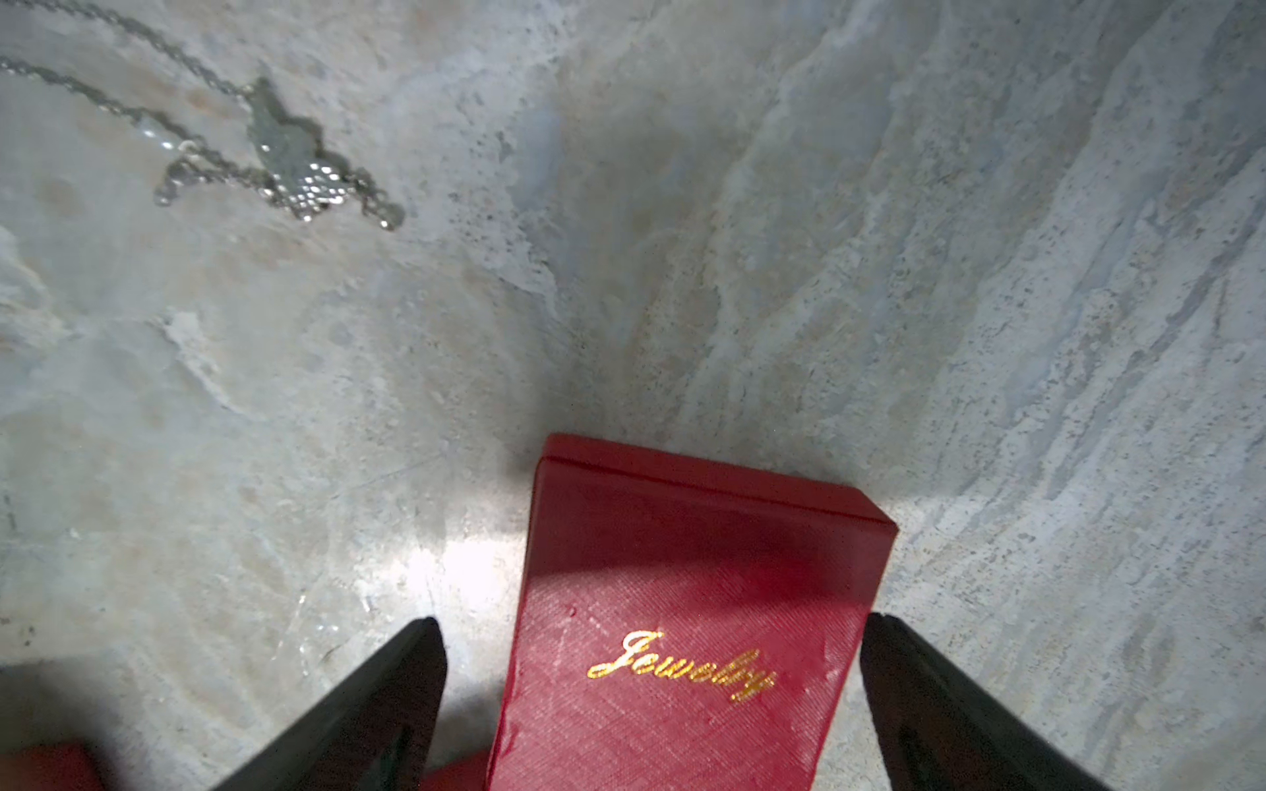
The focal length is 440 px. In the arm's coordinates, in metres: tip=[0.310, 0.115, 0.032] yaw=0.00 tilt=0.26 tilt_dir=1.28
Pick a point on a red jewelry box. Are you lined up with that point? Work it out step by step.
Red jewelry box: at (701, 572)
Spot straight below the gripper: (645, 626)
Gap right in the picture ≈ 0.012 m
Gap up in the picture ≈ 0.012 m
Picture right, in the arm's axes = (cos(yaw), sin(yaw)) = (cos(0.00), sin(0.00)) = (1.000, 0.000)
Picture up, in the arm's axes = (-sin(yaw), cos(yaw)) = (0.000, 1.000)
Move = gap right * picture right + gap up * picture up = 0.012 * (1.000, 0.000) + 0.012 * (0.000, 1.000) = (0.012, 0.012) m
Target = tip + move = (0.310, 0.115) + (0.012, 0.012) = (0.322, 0.127) m
Length of the move = sqrt(0.012^2 + 0.012^2) = 0.017 m
Lined up (within 0.02 m)? 0.017 < 0.02, so yes
